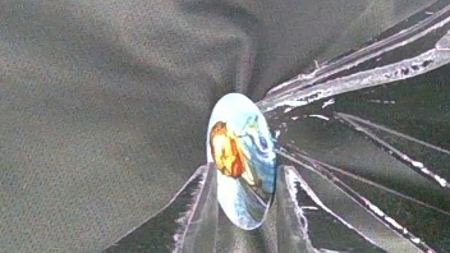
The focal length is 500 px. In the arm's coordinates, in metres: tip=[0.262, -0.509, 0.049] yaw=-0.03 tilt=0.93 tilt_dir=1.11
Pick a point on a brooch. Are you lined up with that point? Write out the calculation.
Brooch: at (242, 143)
Spot straight below the gripper: (238, 176)
Gap right in the image ≈ 0.001 m
Gap up in the image ≈ 0.010 m
Image right, in the arm's axes = (cos(yaw), sin(yaw)) = (cos(-0.03), sin(-0.03)) = (1.000, -0.030)
Image up, in the arm's axes = (-sin(yaw), cos(yaw)) = (0.030, 1.000)
Move = gap right × image right + gap up × image up = 0.001 × (1.000, -0.030) + 0.010 × (0.030, 1.000) = (0.001, 0.010) m
New position = tip + move = (0.262, -0.509) + (0.001, 0.010) = (0.263, -0.499) m
Distance to move = √(0.001² + 0.010²) = 0.010 m
Lined up (within 0.02 m)? 0.010 < 0.02, so yes
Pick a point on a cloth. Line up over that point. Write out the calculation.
Cloth: at (28, 0)
Spot straight below the gripper: (238, 176)
Gap right in the image ≈ -0.056 m
Gap up in the image ≈ 0.053 m
Image right, in the arm's axes = (cos(yaw), sin(yaw)) = (cos(-0.03), sin(-0.03)) = (1.000, -0.030)
Image up, in the arm's axes = (-sin(yaw), cos(yaw)) = (0.030, 1.000)
Move = gap right × image right + gap up × image up = -0.056 × (1.000, -0.030) + 0.053 × (0.030, 1.000) = (-0.054, 0.055) m
New position = tip + move = (0.262, -0.509) + (-0.054, 0.055) = (0.208, -0.454) m
Distance to move = √((-0.054)² + 0.055²) = 0.077 m
Lined up before moving (within 0.02 m)? 0.077 ≥ 0.02, so no
